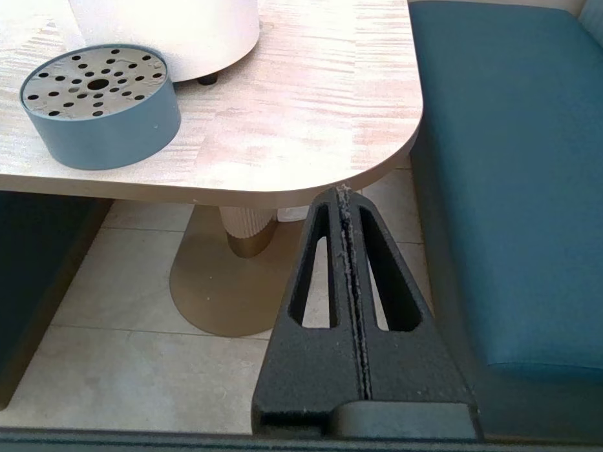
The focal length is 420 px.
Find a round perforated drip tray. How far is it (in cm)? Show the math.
Position in the image: (97, 81)
Opposite edges: (23, 90), (166, 75)
Span in the image = √((166 − 23)² + (90 − 75)²) = 144 px
Physical span ≈ 11.6 cm
Depth = focal length × physical span ÷ span in the image = 420 × 11.6 ÷ 144 = 33.8 cm
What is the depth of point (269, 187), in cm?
31.5
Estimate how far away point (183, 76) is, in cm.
40.1
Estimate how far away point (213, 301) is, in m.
1.04
